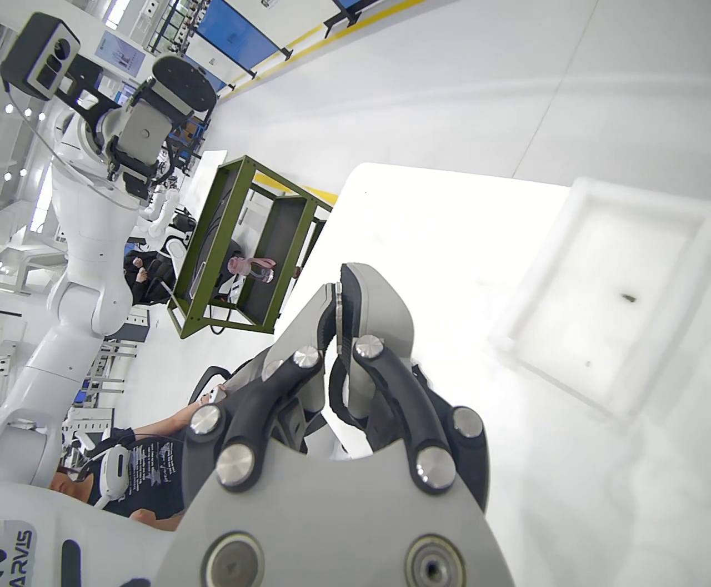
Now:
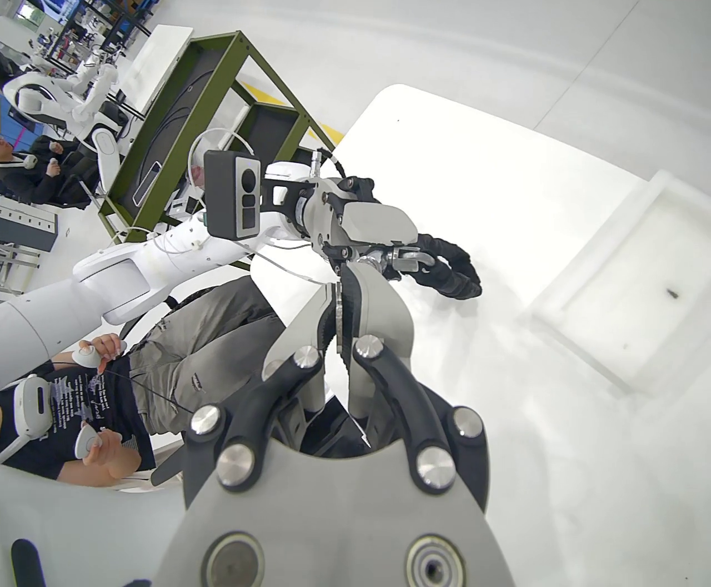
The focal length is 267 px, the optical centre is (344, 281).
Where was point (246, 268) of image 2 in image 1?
hidden
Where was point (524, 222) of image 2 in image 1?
[474, 256]
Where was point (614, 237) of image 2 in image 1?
[544, 255]
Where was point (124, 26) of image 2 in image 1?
[184, 154]
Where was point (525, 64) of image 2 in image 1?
[503, 96]
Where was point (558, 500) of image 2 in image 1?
[553, 544]
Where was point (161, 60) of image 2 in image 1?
[209, 179]
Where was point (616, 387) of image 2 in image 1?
[592, 409]
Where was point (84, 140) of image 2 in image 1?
[160, 250]
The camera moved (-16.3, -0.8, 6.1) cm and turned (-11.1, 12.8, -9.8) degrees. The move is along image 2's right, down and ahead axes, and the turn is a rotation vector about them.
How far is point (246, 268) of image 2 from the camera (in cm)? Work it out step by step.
Same point in image 1: hidden, so can't triangulate
Depth by eye ~ 104.9 cm
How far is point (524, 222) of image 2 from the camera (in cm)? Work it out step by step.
Same point in image 1: (474, 256)
Lens distortion: too large to triangulate
Depth by eye ~ 42.0 cm
